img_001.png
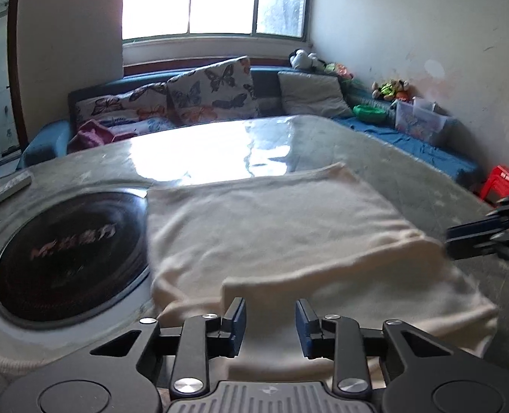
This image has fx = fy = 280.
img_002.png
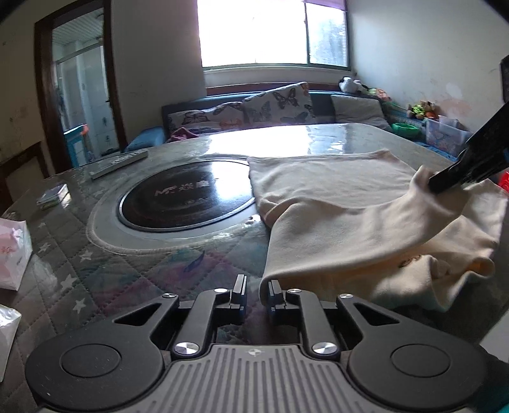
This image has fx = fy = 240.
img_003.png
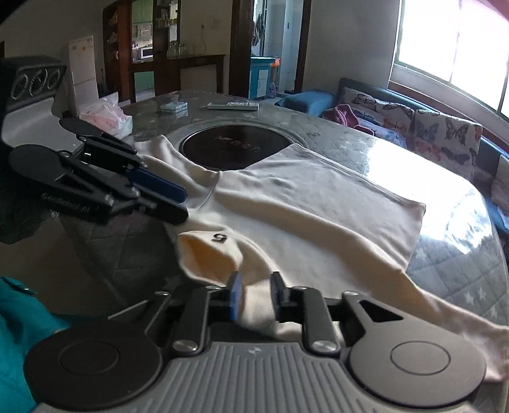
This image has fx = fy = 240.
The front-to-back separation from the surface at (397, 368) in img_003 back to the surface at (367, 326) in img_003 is 2 cm.
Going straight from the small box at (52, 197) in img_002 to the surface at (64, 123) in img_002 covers 329 cm.
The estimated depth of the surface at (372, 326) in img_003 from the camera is 6 cm.
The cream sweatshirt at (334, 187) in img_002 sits 30 cm from the camera.
